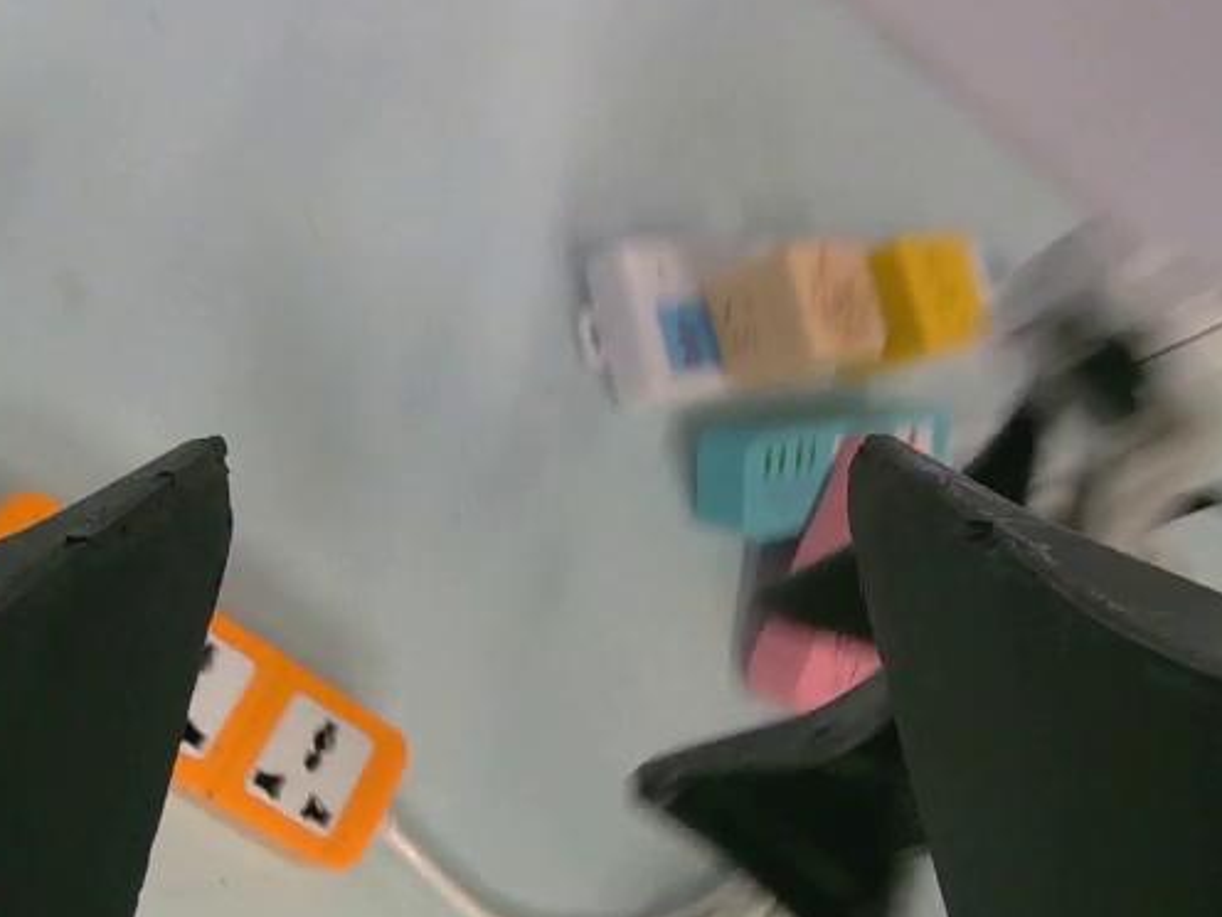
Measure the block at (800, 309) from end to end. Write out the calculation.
True size ~ 7.6 cm
Endpoints: (716, 331), (876, 291)
Size in pixels = sqrt((876 - 716)**2 + (331 - 291)**2) = 165 px
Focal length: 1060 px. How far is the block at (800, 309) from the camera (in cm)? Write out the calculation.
Depth = focal length * true size / size in pixels = 1060 * 7.6 / 165 = 48.8 cm
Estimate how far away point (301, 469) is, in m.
0.41
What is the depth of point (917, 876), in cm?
23.8
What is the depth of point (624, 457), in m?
0.50
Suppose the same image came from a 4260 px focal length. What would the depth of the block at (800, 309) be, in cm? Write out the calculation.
Depth = focal length * true size / size in pixels = 4260 * 7.6 / 165 = 196.2 cm
